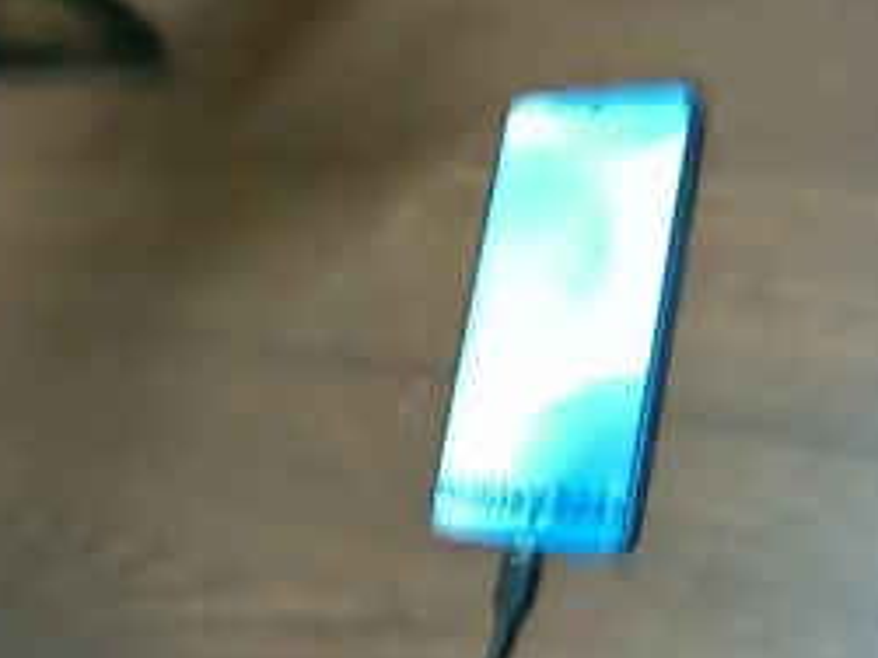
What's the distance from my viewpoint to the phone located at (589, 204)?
Roughly 393 millimetres from the viewpoint.
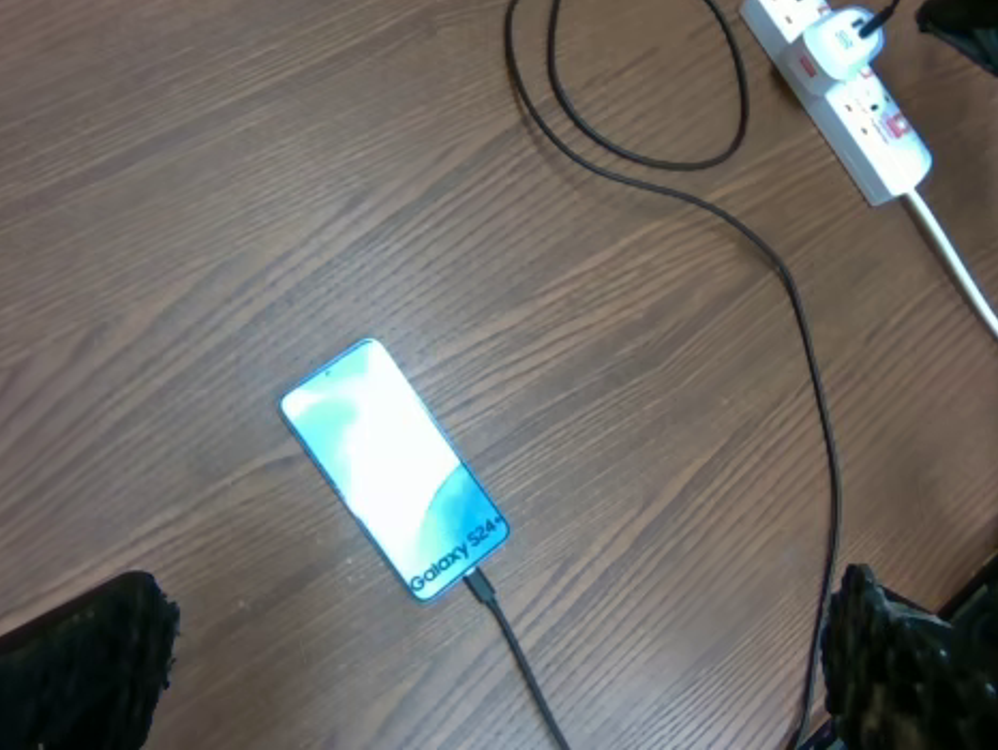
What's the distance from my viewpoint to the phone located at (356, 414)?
Roughly 443 millimetres from the viewpoint.
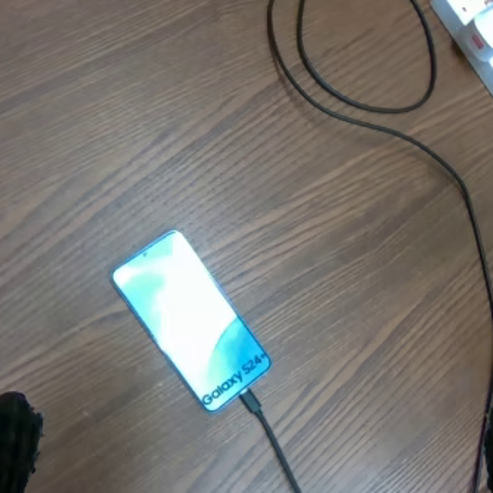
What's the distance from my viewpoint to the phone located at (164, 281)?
Roughly 441 millimetres from the viewpoint.
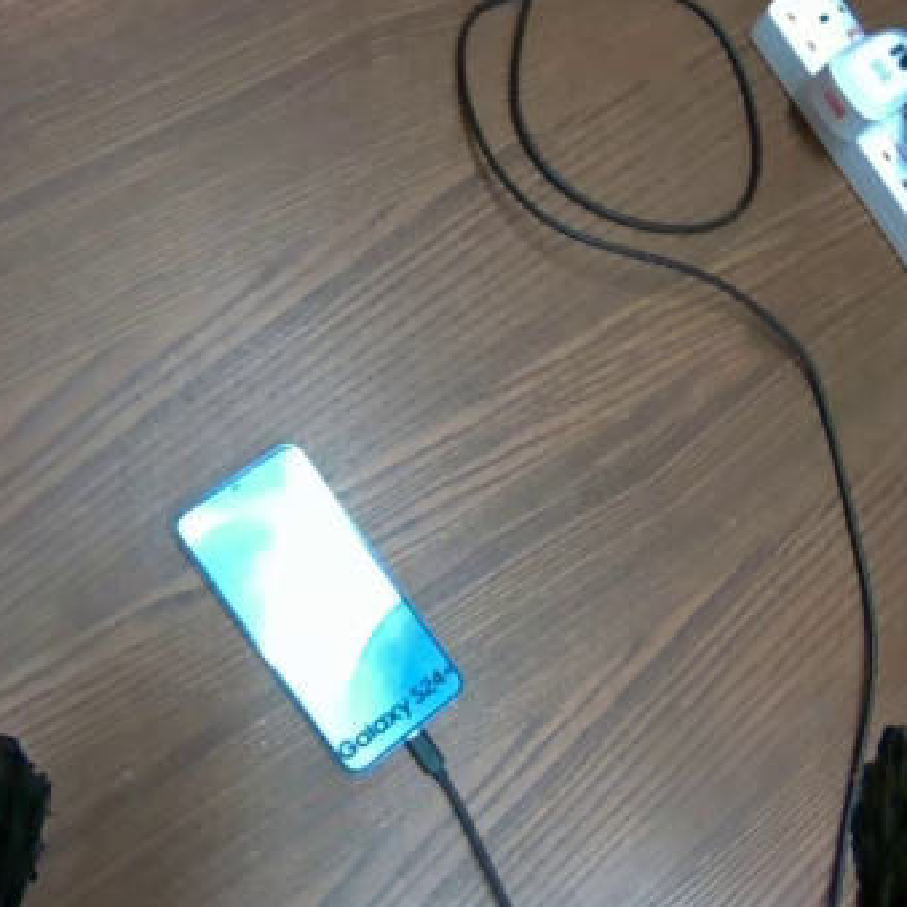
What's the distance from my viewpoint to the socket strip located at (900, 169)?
Roughly 559 millimetres from the viewpoint.
